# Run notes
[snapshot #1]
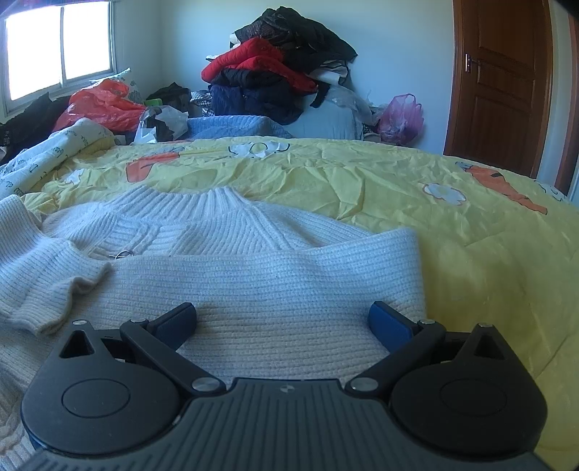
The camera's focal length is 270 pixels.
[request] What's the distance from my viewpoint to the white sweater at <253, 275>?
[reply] Around 16.7 centimetres.
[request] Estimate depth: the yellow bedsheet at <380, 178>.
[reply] Around 30.1 centimetres.
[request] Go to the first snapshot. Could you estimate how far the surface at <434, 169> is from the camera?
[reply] Around 35.3 centimetres.
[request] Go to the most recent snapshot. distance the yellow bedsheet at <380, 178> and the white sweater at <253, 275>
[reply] Around 21.1 centimetres.
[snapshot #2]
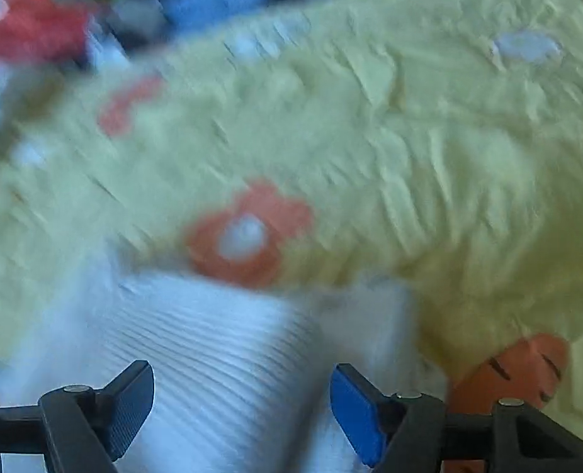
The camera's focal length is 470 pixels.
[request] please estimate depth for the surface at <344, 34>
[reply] Around 42.8 centimetres.
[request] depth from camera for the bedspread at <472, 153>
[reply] Around 27.3 centimetres.
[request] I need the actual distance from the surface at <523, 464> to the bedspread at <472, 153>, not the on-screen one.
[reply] Around 23.9 centimetres.
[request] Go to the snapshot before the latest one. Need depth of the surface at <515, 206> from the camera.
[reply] Around 26.4 centimetres.
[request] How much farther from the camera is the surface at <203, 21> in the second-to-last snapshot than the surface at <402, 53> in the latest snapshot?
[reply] 132.6 centimetres.
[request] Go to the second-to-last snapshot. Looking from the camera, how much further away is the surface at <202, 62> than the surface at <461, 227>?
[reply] Around 170.8 centimetres.
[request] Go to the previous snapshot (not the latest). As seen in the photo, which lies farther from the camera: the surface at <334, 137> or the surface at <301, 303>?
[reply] The surface at <334, 137>.
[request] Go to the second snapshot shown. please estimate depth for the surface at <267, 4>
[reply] Around 66.1 centimetres.
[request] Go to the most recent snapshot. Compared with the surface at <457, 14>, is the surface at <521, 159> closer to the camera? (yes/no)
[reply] Yes.
